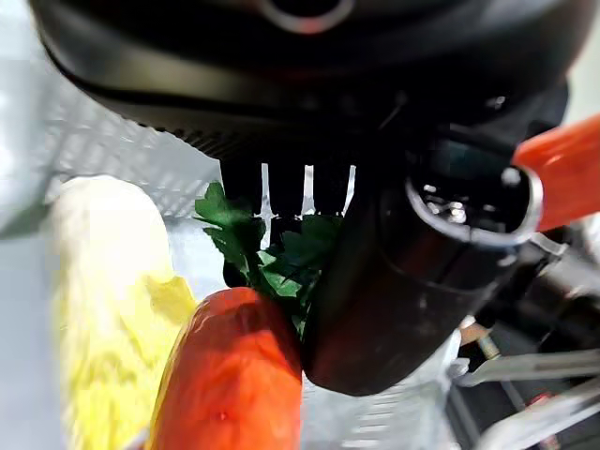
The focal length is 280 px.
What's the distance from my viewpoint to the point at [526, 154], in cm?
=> 8.6 cm
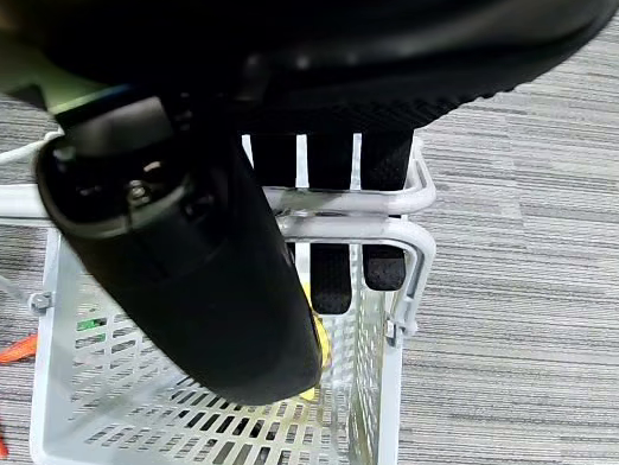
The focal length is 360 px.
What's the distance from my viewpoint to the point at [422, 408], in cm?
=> 59.9 cm
